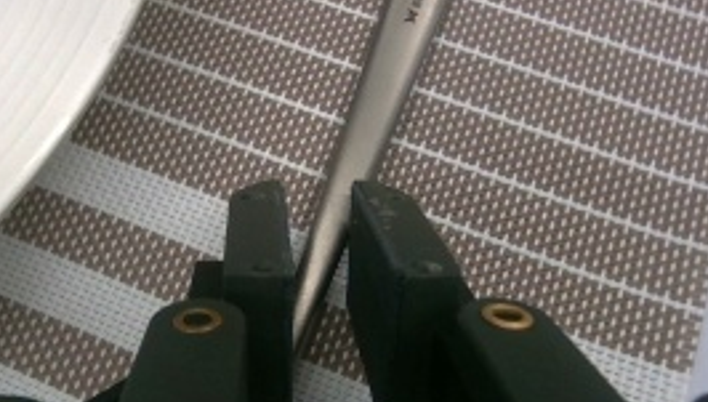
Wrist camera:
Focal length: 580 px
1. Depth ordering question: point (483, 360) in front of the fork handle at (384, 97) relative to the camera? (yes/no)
yes
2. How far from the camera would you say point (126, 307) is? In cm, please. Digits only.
10.4
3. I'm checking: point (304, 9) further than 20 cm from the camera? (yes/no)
no
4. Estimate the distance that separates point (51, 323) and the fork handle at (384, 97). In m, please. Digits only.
0.079
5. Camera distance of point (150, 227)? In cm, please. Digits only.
11.0
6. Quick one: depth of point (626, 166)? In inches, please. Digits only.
4.9
